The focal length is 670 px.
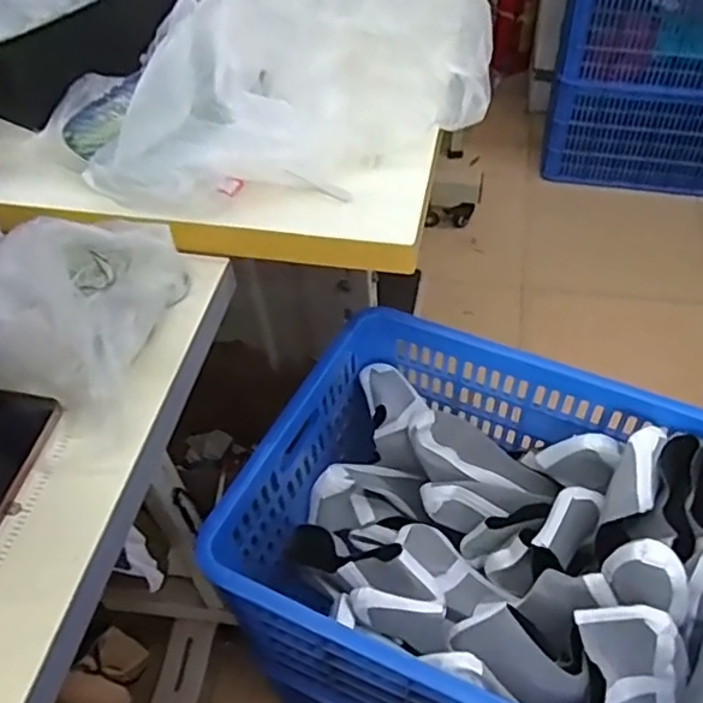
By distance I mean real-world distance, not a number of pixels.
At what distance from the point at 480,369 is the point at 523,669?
14.48 inches

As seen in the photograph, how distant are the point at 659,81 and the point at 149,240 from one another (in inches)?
64.77

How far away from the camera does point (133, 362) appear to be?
23.40 inches

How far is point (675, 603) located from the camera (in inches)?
26.64

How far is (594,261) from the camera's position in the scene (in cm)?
179.5

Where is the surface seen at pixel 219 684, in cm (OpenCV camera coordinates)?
(-22.3, 57.7, 111.6)

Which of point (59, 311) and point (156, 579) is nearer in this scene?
point (59, 311)

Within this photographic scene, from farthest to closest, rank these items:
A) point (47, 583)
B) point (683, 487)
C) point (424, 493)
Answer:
point (424, 493), point (683, 487), point (47, 583)

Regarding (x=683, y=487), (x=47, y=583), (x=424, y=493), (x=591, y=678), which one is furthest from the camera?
(x=424, y=493)

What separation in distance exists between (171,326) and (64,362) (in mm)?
98

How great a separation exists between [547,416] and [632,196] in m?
1.27

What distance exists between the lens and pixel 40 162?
76.9 cm

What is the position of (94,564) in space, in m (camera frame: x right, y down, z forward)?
(-0.186, 0.159, 0.493)

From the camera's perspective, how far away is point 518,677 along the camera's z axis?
687 mm

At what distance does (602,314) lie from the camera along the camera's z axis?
1.74 metres

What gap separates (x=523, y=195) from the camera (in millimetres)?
1915

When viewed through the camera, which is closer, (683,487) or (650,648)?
(650,648)

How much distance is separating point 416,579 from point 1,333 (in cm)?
47.8

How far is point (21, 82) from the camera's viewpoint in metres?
0.80

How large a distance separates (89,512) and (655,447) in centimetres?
59.4

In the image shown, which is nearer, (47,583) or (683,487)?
(47,583)

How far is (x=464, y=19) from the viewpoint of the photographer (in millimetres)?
810

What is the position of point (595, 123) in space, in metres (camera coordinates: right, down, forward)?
(0.689, -0.623, 1.894)
